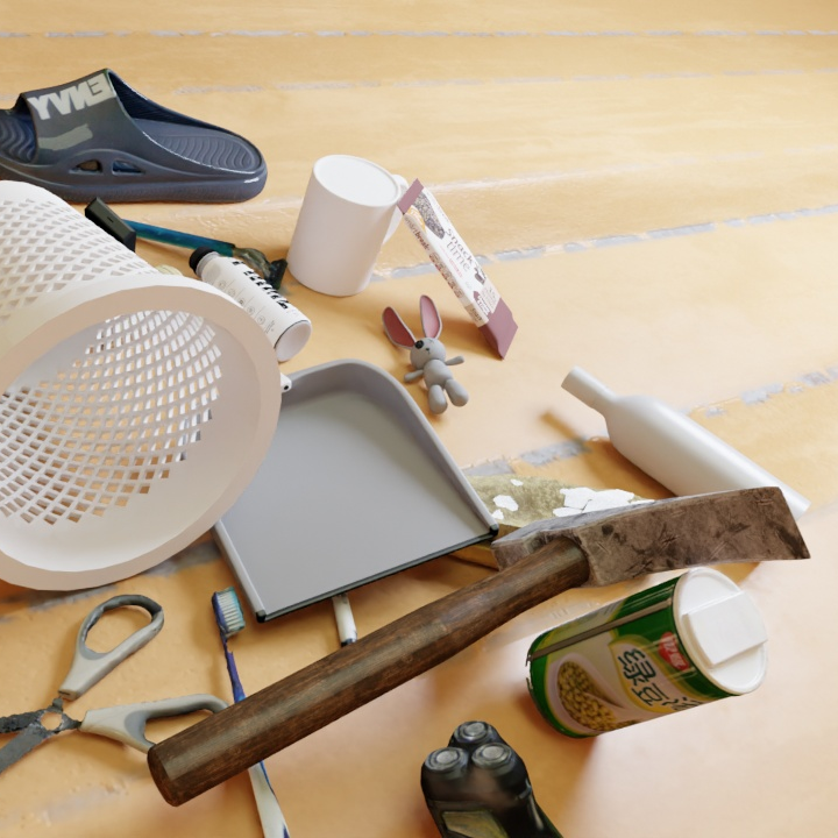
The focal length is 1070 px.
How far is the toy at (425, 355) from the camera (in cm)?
83.7
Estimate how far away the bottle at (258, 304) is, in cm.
82.3
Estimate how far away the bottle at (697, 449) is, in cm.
81.0
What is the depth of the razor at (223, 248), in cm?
87.6
